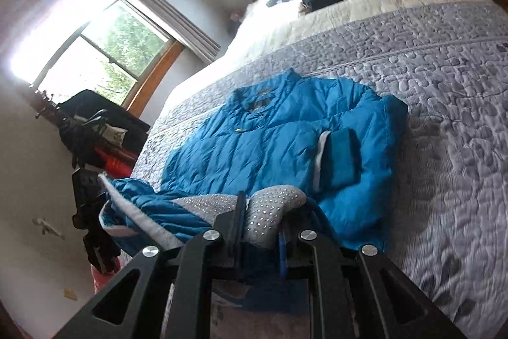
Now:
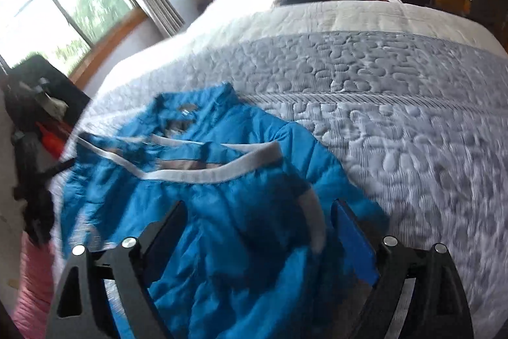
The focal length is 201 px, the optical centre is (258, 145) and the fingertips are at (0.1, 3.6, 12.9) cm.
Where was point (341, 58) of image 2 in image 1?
[360, 38]
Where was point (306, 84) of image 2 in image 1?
[341, 59]
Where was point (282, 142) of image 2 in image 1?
[335, 87]
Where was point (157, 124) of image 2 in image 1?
[241, 108]
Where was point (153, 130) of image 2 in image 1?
[238, 113]
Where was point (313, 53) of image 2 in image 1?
[341, 39]
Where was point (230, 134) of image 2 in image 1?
[302, 93]
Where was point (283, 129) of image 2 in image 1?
[334, 81]
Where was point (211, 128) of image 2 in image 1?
[287, 94]
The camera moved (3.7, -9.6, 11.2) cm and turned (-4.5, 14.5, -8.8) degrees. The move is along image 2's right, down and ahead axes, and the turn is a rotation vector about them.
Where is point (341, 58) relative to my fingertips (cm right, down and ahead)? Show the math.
Match in image 1: (360, 38)
Lens distortion: too large to triangulate
Estimated depth ≈ 24.9 cm
Right of the camera ≈ 11.9 cm
Down from the camera ≈ -12.3 cm
From the fingertips = (right, down, depth) - fingertips = (11.9, -12.3, 24.9) - (0.1, 3.6, 12.9) = (11.8, -15.9, 12.0) cm
Between the fingers? no
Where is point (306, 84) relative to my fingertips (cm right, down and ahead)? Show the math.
Match in image 1: (341, 59)
Lens distortion: too large to triangulate
Estimated depth ≈ 24.7 cm
Right of the camera ≈ 6.2 cm
Down from the camera ≈ -7.8 cm
From the fingertips = (right, down, depth) - fingertips = (6.2, -7.8, 24.7) - (0.1, 3.6, 12.9) = (6.1, -11.4, 11.8) cm
Between the fingers? no
